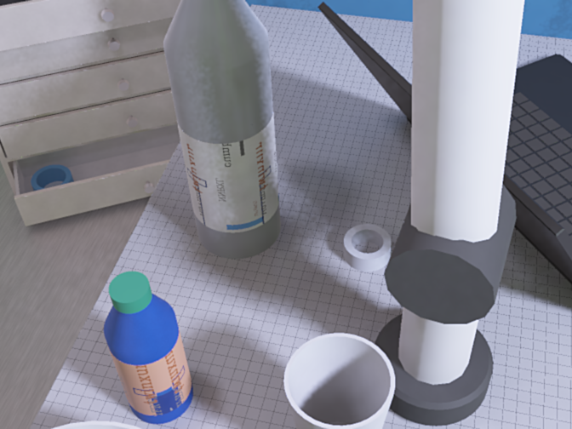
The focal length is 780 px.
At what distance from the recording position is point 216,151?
0.689 m

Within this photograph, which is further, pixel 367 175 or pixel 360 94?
pixel 360 94

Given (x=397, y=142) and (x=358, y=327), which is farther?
(x=397, y=142)

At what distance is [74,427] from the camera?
585mm

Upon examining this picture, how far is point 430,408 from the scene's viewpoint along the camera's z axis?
2.081 feet

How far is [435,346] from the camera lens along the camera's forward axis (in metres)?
0.607

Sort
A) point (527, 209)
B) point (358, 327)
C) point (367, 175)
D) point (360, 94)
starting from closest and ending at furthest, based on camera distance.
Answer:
point (527, 209) < point (358, 327) < point (367, 175) < point (360, 94)

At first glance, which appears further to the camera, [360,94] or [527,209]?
[360,94]

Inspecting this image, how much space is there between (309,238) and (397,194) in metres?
0.115

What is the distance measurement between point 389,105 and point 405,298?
44.4 cm

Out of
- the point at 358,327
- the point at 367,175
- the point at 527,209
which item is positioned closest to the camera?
the point at 527,209

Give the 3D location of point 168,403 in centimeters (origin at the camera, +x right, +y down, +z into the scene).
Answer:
(-9.8, 15.6, 65.1)

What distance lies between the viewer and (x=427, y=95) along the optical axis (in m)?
0.447

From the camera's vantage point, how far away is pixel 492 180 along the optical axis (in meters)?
0.487

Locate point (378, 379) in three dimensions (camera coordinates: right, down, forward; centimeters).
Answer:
(7.0, 12.5, 59.3)

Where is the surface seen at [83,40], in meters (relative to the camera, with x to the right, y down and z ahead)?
(-0.466, -0.401, 1.811)

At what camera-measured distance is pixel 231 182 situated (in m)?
0.716

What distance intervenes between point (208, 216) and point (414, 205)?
0.286 m

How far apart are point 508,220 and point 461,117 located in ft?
0.451

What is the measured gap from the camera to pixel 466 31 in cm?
40.5

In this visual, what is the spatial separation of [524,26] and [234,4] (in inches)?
22.07

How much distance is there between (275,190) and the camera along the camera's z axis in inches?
30.11

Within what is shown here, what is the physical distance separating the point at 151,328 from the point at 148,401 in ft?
0.283
